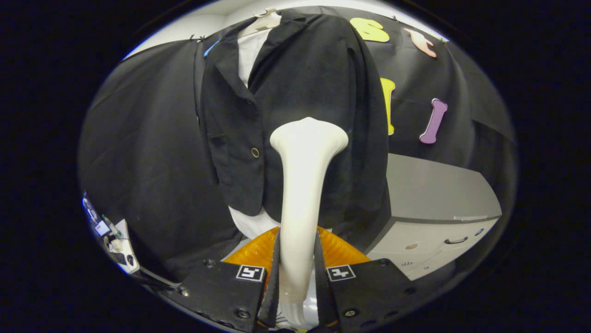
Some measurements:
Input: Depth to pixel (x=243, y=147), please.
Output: The camera is 287 mm from pixel (x=243, y=147).
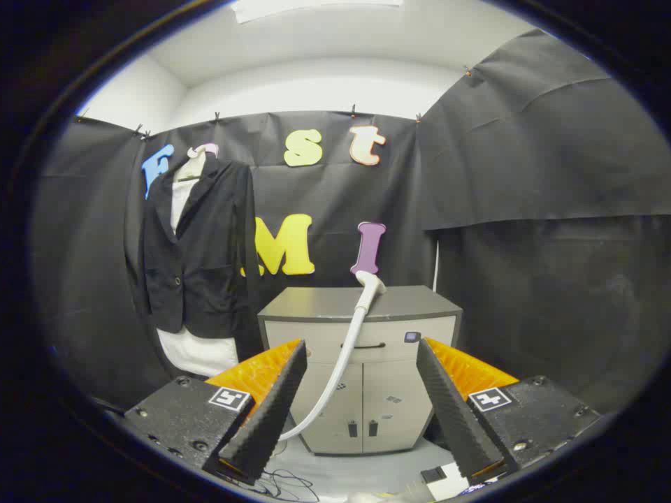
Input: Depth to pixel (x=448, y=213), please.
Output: The camera is 825 mm from pixel (x=448, y=213).
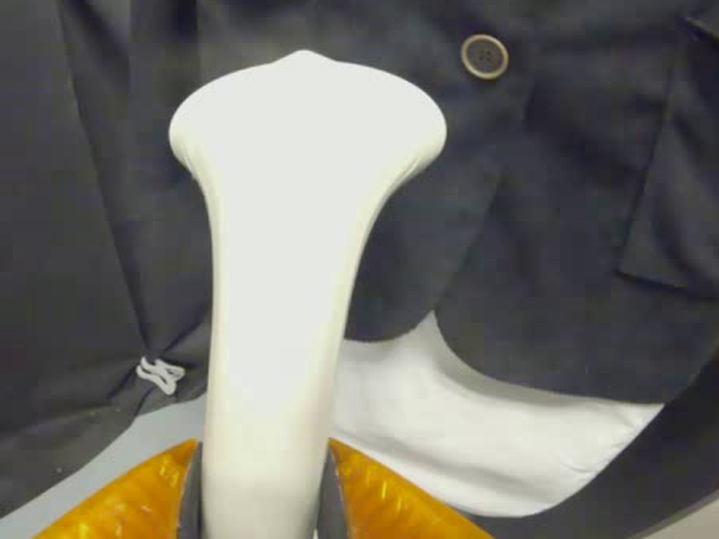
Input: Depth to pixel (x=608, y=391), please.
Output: The camera is 272 mm from pixel (x=608, y=391).
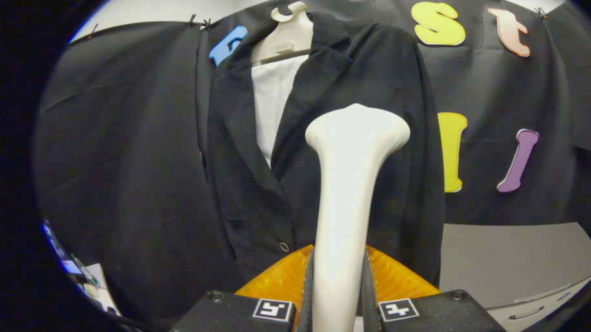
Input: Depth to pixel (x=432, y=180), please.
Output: The camera is 240 mm from pixel (x=432, y=180).
